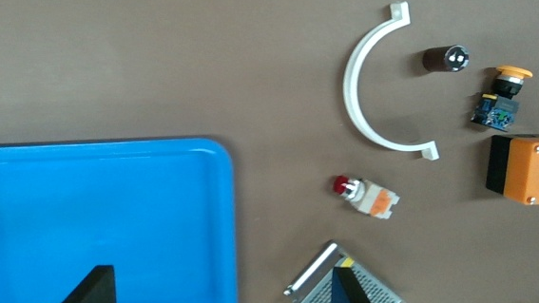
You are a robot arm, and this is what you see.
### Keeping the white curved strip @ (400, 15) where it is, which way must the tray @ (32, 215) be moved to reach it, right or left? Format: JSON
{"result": "right"}

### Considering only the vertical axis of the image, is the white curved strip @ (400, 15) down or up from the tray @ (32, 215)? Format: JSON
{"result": "up"}

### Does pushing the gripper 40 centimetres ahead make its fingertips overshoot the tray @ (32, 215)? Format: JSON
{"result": true}

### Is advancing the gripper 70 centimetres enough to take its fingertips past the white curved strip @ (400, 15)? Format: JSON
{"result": true}

